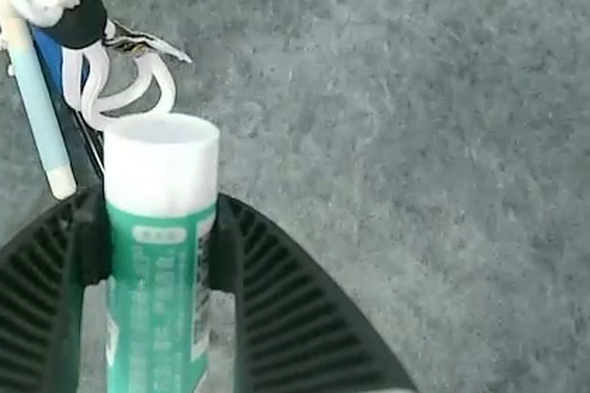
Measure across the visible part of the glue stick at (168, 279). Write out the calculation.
Actual size ≈ 1.9 cm
Opposite edges: (108, 279), (207, 279)
Size in the image = 207 - 108 = 99 px
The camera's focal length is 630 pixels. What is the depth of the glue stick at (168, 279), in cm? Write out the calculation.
Distance from the camera = focal length · actual size / size in the image = 630 · 1.9 / 99 = 12.1 cm
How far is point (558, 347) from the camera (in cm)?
28.9
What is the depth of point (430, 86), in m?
0.296
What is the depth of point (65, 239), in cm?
11.0
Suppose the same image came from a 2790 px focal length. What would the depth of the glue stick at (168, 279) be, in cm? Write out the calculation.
Distance from the camera = focal length · actual size / size in the image = 2790 · 1.9 / 99 = 53.5 cm
